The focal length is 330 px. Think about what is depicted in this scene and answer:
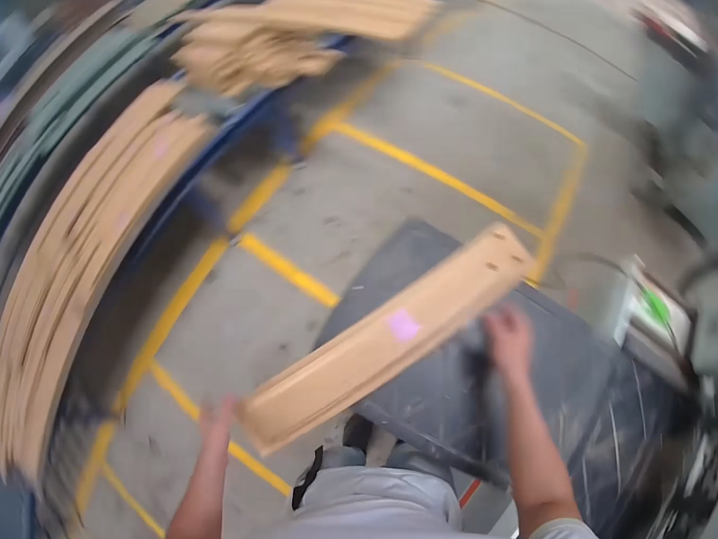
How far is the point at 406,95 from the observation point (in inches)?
59.85

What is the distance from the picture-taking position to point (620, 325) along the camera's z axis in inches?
22.04

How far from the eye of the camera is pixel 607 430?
1.616 ft

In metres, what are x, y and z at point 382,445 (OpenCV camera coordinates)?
(0.081, 0.714, 1.186)

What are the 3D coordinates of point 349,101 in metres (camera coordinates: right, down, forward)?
(-0.061, -0.890, 1.566)

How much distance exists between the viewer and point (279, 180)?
1623 mm

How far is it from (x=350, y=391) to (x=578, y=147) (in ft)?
5.48

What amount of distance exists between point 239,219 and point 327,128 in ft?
2.18

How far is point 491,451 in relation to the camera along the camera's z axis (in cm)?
51.6

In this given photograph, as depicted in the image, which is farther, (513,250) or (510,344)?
(513,250)

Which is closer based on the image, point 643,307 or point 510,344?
point 510,344

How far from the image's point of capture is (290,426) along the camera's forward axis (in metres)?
0.51

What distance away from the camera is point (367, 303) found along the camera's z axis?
61.3 cm

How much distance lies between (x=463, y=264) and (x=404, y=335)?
0.581 feet

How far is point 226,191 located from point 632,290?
1764 mm

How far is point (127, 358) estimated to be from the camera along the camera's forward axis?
4.809 feet

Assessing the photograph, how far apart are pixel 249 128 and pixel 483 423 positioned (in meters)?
1.58

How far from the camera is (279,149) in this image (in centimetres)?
159.8

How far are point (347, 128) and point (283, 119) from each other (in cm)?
35.5

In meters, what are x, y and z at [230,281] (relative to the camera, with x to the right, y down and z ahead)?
(-0.607, 0.060, 1.453)
